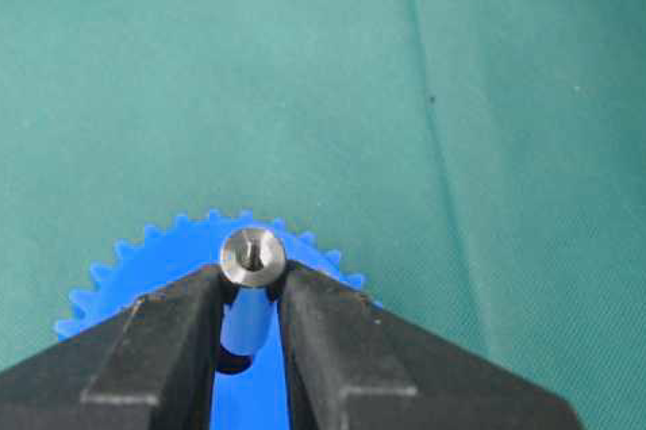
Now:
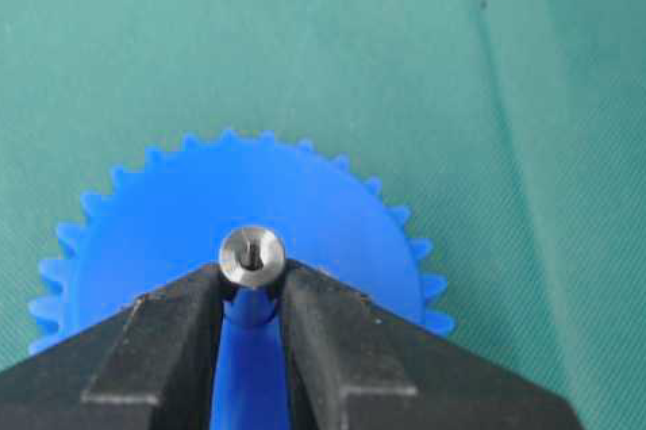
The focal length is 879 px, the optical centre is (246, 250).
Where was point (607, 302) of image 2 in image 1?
[536, 356]
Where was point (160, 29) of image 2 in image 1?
[155, 122]
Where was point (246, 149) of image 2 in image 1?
[228, 231]
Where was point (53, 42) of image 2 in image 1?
[64, 134]
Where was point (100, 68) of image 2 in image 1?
[104, 156]
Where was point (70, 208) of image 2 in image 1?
[79, 277]
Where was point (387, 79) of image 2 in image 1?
[349, 164]
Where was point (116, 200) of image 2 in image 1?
[121, 274]
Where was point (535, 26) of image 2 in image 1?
[476, 119]
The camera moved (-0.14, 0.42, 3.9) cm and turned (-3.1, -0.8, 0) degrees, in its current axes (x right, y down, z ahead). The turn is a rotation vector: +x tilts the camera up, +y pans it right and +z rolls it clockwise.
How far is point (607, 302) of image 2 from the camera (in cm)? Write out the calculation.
Same point in image 1: (536, 356)
Lens distortion: small
With the camera's turn undone = (536, 356) rotated by (3.1, 0.8, 0) degrees = (548, 308)
Shift in x = 548 - 607 = -59 px
Pixels from centre = 548 - 246 = 302 px
Depth = (focal length * move right - pixels from centre * move ahead) / shift = (879 * (-0.14) - 302 * 3.9) / (-59) = (-123.06 - 1177.8) / (-59) = -1300.86 / (-59) = 22.0 cm
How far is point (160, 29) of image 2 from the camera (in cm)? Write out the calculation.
Same point in image 1: (155, 122)
Lens distortion: small
With the camera's turn undone = (155, 122) rotated by (3.1, 0.8, 0) degrees = (167, 73)
Shift in y = 73 - 29 = 44 px
Pixels from centre = 73 - 250 = -177 px
Depth = (focal length * move down - pixels from centre * move ahead) / shift = (879 * 0.42 - (-177) * 3.9) / 44 = (369.18 - (-690.3)) / 44 = 1059.48 / 44 = 24.1 cm
